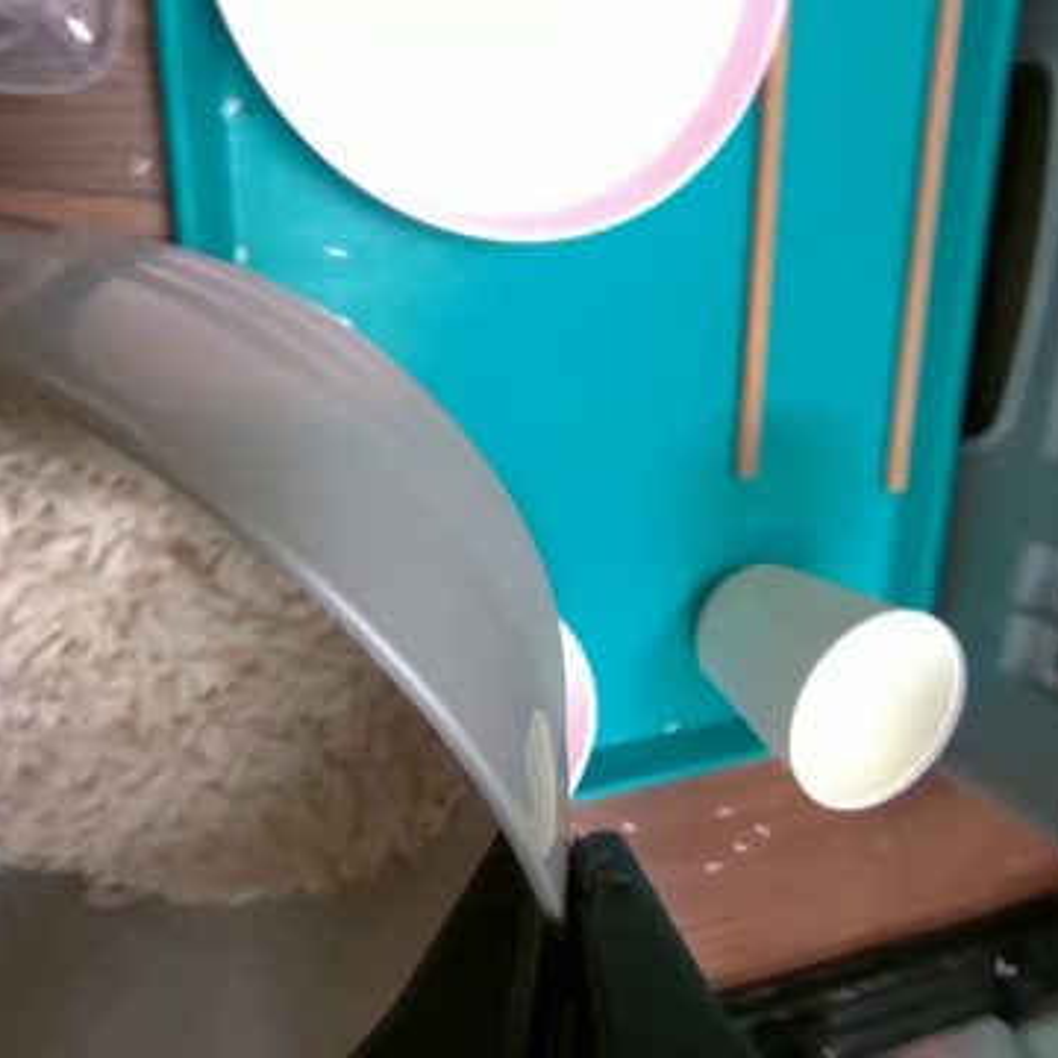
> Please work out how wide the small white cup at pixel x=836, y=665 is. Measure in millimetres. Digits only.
67
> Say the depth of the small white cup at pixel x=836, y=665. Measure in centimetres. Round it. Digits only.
33
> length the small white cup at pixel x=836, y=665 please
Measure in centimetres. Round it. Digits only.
10
